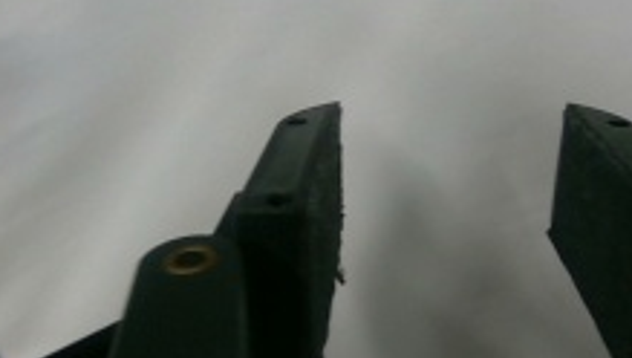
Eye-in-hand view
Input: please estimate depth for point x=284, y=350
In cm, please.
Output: 8.2
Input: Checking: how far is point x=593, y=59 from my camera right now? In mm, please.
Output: 172
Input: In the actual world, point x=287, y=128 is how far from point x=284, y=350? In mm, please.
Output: 36
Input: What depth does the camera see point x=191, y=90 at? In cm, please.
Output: 20.0
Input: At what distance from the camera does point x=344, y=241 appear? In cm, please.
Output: 16.4
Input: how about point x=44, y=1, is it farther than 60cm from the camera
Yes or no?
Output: no
